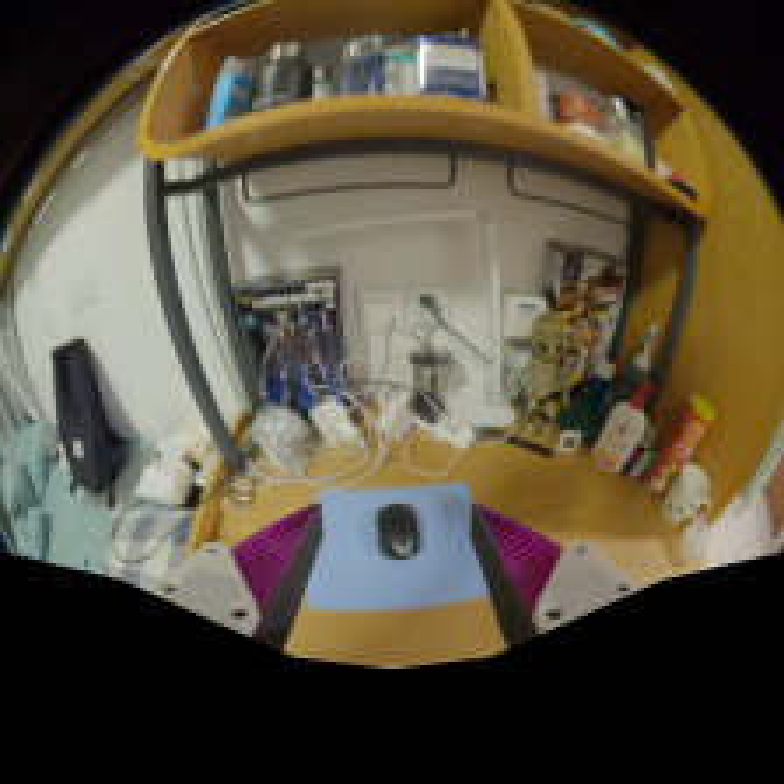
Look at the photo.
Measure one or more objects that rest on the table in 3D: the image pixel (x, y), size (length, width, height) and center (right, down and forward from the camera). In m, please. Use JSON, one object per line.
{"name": "white power adapter", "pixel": [397, 418], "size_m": [0.073, 0.038, 0.100], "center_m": [0.004, 0.053, 0.573]}
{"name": "white power adapter", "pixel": [334, 425], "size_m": [0.109, 0.057, 0.063], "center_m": [-0.107, 0.075, 0.581]}

